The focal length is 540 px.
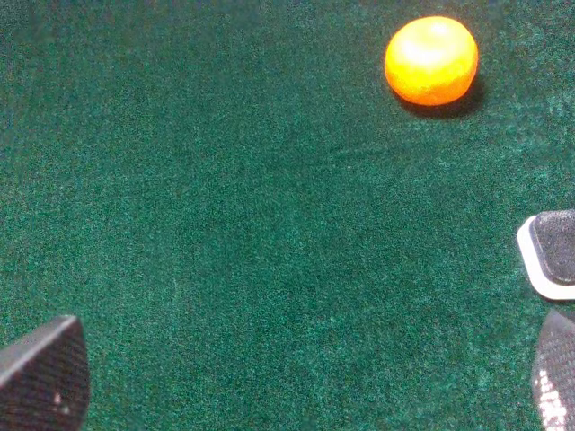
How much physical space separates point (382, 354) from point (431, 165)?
168mm

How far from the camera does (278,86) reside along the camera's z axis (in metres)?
0.506

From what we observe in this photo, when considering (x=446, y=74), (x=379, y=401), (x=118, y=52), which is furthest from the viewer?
(x=118, y=52)

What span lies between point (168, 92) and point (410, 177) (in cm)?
23.2

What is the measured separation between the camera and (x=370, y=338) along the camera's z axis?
0.377m

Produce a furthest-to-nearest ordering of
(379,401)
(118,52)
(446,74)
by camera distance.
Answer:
(118,52), (446,74), (379,401)

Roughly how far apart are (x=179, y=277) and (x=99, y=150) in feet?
0.477

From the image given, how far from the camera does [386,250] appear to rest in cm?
41.2

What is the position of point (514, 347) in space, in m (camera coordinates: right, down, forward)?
(0.153, 0.091, 0.372)

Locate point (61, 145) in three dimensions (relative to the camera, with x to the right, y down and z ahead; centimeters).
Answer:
(-19.4, -5.8, 47.4)

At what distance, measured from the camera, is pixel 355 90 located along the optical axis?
502 mm

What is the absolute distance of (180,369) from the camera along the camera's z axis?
367 mm

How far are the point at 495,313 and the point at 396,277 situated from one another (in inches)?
2.80

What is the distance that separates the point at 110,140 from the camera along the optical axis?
18.75 inches

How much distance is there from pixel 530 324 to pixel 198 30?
1.325ft

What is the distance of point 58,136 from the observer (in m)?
0.480

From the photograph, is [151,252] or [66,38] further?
[66,38]

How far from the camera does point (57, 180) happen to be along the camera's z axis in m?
0.454

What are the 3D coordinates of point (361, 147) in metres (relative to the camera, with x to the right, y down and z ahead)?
(0.064, -0.055, 0.465)

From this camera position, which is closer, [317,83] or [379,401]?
[379,401]

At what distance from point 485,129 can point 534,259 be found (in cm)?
13.2

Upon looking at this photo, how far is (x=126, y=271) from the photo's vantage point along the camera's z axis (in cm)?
40.8

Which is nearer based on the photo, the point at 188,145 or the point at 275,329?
the point at 275,329
